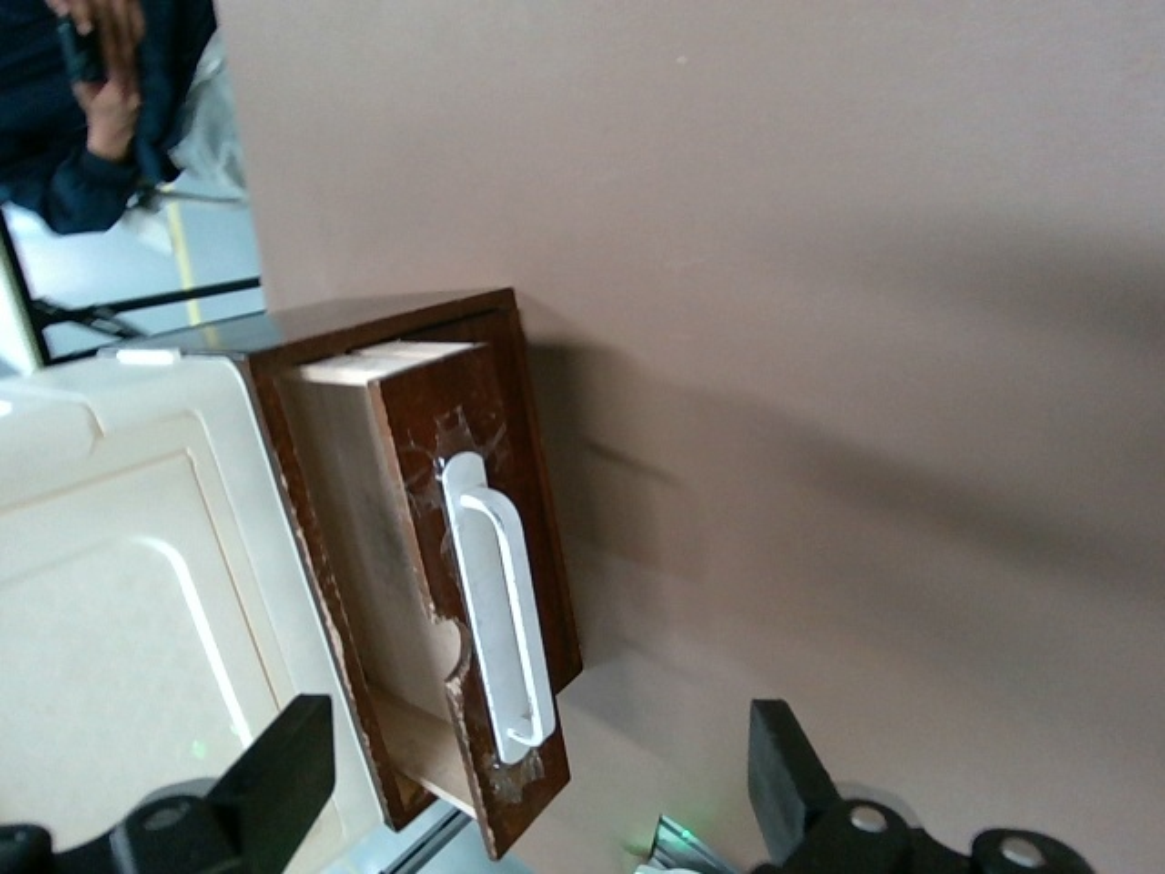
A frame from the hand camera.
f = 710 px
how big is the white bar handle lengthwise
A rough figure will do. ~19cm
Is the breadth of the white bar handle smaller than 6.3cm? Yep
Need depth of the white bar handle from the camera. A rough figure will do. ~42cm
